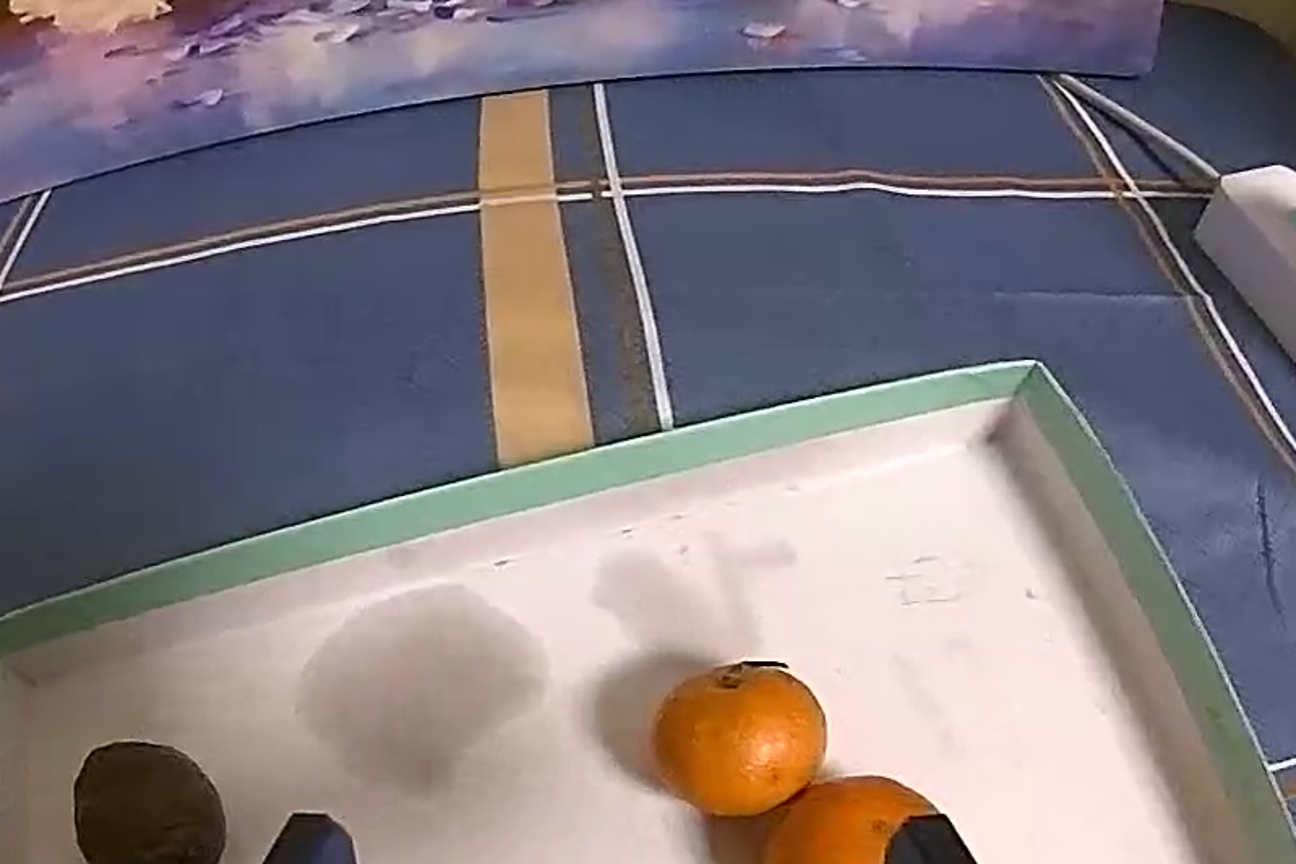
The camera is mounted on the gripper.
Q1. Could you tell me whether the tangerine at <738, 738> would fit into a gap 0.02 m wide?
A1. nope

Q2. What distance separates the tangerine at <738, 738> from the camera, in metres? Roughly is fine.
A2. approximately 0.20 m

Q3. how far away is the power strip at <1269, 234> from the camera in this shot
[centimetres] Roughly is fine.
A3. approximately 28 cm

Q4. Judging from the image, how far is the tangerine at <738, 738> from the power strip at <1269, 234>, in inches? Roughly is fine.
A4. approximately 11 in

